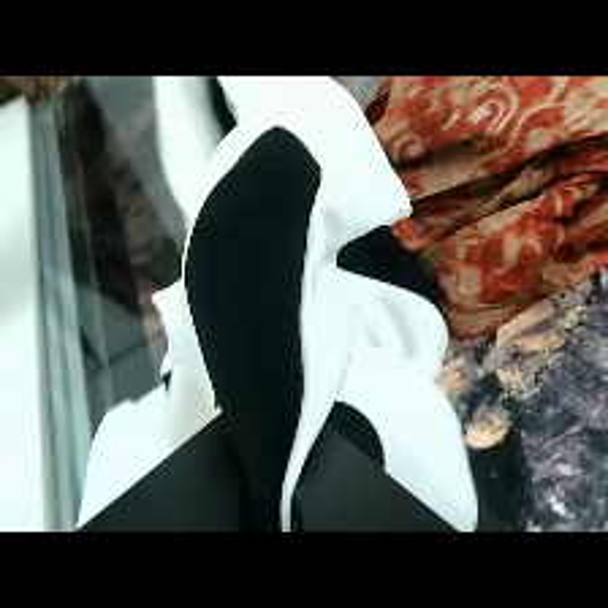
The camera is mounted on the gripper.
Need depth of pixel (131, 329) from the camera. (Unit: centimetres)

66.9 cm

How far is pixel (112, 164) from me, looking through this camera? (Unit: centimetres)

90.5 cm

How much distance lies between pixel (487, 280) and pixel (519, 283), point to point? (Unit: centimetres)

2.1 cm

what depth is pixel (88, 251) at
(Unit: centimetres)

79.2 cm

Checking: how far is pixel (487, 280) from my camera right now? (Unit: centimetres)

44.0 cm

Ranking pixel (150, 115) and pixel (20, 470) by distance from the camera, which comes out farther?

pixel (150, 115)

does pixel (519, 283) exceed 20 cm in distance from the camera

yes

